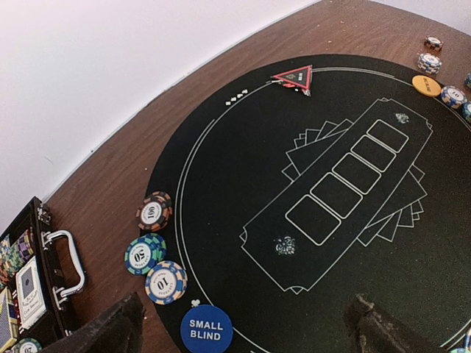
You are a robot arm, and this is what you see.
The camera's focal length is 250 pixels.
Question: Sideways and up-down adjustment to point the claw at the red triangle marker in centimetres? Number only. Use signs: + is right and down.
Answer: (+7.2, -8.8)

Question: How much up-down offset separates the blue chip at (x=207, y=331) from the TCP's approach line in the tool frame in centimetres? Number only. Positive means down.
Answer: +10.7

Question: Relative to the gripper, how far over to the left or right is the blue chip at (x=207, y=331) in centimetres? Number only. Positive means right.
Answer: -3.2

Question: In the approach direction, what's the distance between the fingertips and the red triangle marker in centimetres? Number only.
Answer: 29.9

